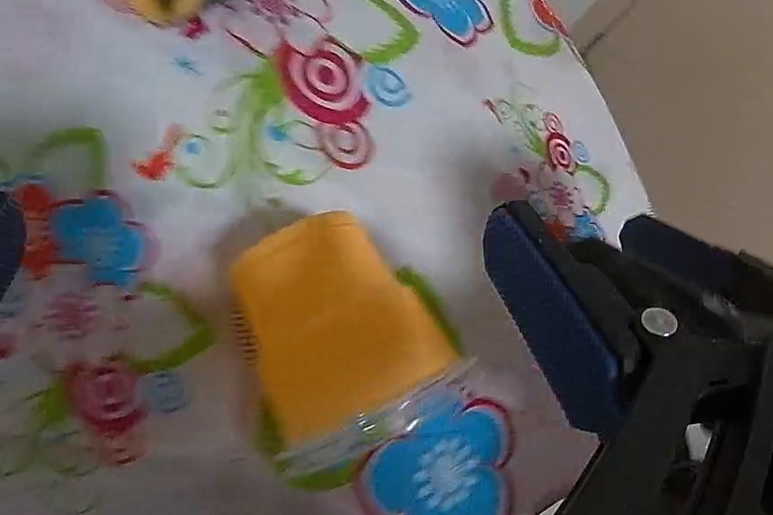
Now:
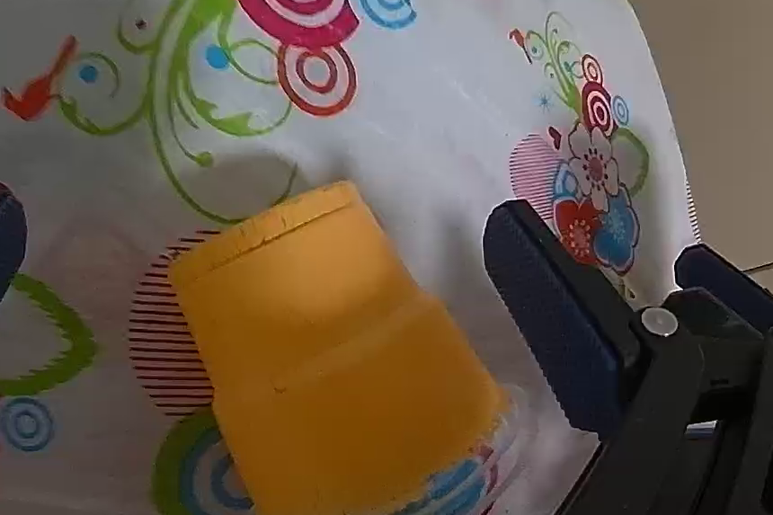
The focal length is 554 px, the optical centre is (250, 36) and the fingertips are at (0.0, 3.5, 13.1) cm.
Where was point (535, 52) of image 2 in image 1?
[504, 114]
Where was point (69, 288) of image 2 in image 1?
[191, 292]
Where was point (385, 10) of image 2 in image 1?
[388, 94]
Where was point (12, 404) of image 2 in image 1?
[154, 378]
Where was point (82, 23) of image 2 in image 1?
[181, 114]
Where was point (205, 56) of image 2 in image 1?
[267, 133]
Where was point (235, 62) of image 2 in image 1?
[288, 136]
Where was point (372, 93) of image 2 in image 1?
[384, 151]
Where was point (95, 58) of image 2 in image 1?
[196, 138]
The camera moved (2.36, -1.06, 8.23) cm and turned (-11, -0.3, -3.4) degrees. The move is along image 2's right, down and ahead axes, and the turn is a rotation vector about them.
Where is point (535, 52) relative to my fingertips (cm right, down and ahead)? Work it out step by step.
Match in image 1: (504, 114)
Lens distortion: large, but it mostly cancels out here
With the camera's turn undone = (504, 114) rotated by (11, 0.3, 3.4) degrees = (503, 22)
Disparity in x = 503 - 535 = -32 px
Pixels from centre = 503 - 250 = 253 px
Depth = (focal length · move right - pixels from centre · move ahead) / disparity = (554 · 2.36 - 253 · 8.23) / (-32) = (1307.44 - 2082.19) / (-32) = -774.75 / (-32) = 24.2 cm
Right of the camera ≈ 13.8 cm
Down from the camera ≈ 0.8 cm
Offset = (right, down, depth) - fingertips = (13.8, 0.8, 24.2) - (0.0, 3.5, 13.1) = (13.8, -2.7, 11.1) cm
Between the fingers? no
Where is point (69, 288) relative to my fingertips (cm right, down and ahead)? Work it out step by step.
Match in image 1: (191, 292)
Lens distortion: too large to triangulate
Estimated depth ≈ 13.7 cm
Right of the camera ≈ -5.0 cm
Down from the camera ≈ 7.0 cm
Offset = (right, down, depth) - fingertips = (-5.0, 7.0, 13.7) - (0.0, 3.5, 13.1) = (-5.0, 3.5, 0.6) cm
Between the fingers? no
